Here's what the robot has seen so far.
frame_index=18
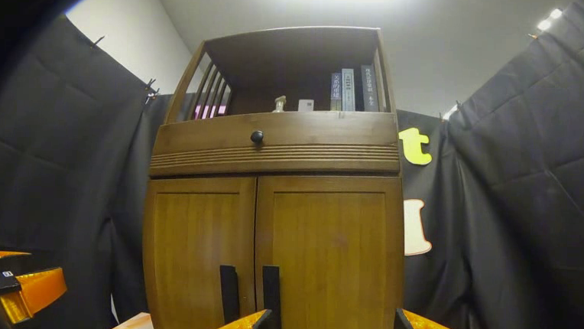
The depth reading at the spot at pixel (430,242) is 110.7 cm.
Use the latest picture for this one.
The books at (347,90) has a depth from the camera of 72.3 cm.
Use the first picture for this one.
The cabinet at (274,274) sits 38.9 cm from the camera.
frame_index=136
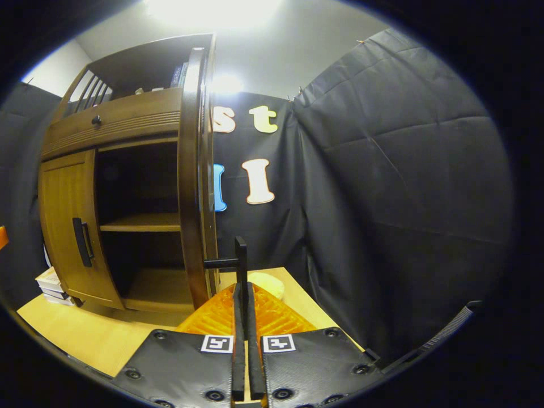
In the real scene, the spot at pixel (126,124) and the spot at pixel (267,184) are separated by 102.1 cm, point to point.
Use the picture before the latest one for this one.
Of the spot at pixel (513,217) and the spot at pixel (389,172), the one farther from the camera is the spot at pixel (513,217).
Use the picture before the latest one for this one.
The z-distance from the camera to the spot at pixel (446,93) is 153.5 cm.
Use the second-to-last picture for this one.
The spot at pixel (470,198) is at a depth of 102.3 cm.
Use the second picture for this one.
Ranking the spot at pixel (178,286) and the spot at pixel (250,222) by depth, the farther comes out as the spot at pixel (250,222).
